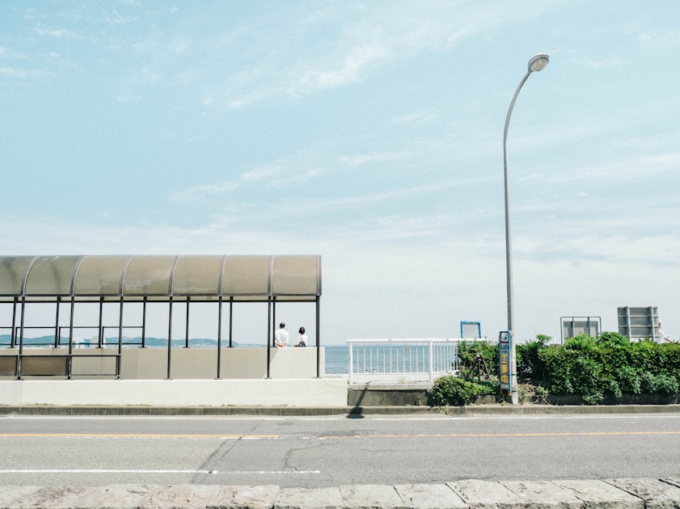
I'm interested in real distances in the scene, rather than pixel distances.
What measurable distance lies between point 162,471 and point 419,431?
18.7ft

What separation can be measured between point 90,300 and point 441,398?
1132 cm

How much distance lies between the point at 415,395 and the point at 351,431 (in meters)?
4.02

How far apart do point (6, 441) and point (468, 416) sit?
390 inches

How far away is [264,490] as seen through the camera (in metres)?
3.56

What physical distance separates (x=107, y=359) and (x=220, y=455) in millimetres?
12531

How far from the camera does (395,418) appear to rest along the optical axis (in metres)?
14.3

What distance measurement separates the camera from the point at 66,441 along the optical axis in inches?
426

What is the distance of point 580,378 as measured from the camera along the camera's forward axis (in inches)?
630

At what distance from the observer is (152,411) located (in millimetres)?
15276

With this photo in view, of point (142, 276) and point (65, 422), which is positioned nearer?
point (65, 422)

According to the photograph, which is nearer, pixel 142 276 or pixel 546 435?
pixel 546 435

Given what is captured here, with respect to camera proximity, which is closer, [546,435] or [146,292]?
[546,435]

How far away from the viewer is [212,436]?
1132 centimetres

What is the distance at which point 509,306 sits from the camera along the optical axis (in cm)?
1603

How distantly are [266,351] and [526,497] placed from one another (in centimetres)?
1756

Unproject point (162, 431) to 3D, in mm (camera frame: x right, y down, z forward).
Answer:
(-3545, 3542, 12055)

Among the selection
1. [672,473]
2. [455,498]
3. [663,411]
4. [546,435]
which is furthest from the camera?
[663,411]

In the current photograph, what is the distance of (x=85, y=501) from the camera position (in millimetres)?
3349

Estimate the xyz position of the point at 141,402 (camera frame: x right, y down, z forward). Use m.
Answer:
(-5.19, 3.88, 15.79)

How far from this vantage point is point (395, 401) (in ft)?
51.7

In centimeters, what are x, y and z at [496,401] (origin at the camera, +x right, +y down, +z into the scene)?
(403, 382, 1575)

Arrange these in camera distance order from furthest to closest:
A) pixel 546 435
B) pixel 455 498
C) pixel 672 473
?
pixel 546 435, pixel 672 473, pixel 455 498
